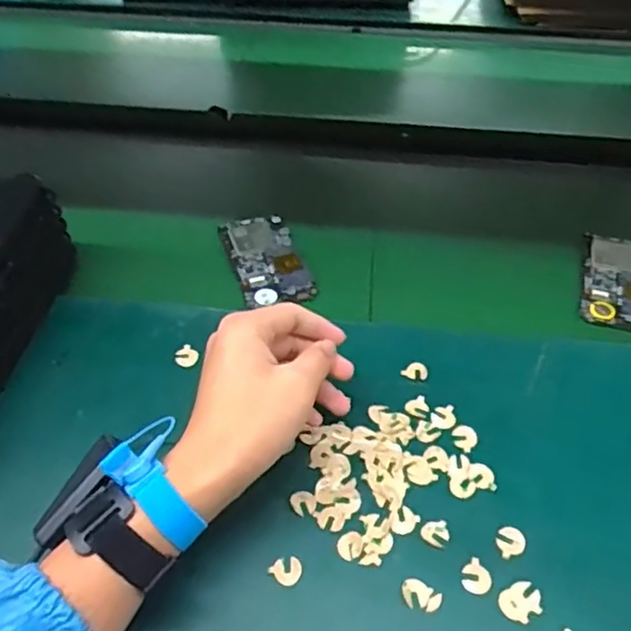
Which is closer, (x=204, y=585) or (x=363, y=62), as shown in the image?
(x=204, y=585)

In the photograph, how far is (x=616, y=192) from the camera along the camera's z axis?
0.962 m

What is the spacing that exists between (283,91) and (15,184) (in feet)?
2.500

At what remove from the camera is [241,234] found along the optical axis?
2.067 feet

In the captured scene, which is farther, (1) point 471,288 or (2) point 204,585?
(1) point 471,288

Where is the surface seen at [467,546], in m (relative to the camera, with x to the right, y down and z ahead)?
(0.099, 0.150, 0.408)

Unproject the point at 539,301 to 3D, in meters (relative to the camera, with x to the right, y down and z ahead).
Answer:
(0.207, -0.013, 0.580)

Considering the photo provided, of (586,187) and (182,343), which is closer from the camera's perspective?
(182,343)

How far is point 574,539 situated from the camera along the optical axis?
0.414 m

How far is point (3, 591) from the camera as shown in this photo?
1.046 feet

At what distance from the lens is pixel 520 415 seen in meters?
0.477

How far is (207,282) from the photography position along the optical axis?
776 millimetres

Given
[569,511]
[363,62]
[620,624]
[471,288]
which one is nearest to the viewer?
[620,624]

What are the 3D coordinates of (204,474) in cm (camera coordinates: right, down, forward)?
(-6.3, 9.0, 35.5)

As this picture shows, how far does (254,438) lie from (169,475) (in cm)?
5.2

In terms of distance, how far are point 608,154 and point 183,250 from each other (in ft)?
2.125

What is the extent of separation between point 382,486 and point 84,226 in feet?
1.348

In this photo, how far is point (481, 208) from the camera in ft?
3.299

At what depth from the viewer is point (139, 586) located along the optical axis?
338 millimetres

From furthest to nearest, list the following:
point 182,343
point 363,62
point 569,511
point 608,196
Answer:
point 363,62 > point 608,196 > point 182,343 > point 569,511

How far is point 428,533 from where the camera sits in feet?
1.353

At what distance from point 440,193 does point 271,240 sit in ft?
1.506

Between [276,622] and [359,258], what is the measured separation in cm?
35.0
